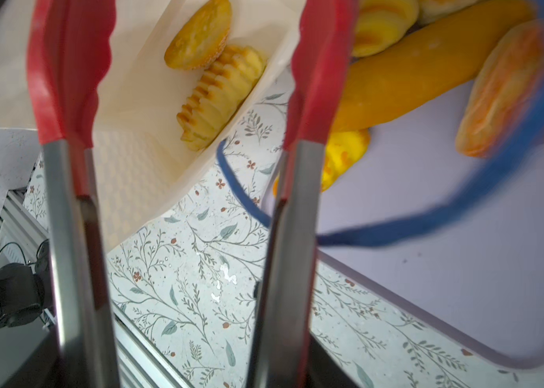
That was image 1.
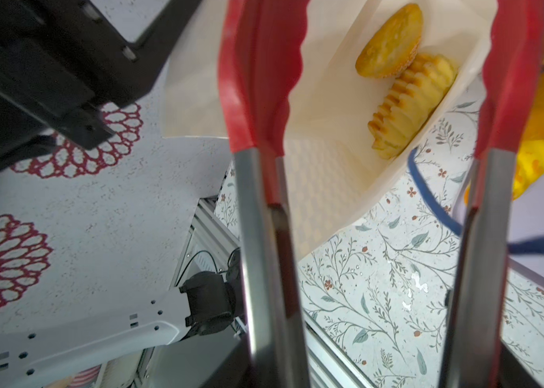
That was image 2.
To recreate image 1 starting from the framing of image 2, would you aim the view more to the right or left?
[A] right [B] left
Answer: [A] right
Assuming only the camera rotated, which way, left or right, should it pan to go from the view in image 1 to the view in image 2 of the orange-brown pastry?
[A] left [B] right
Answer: [A] left
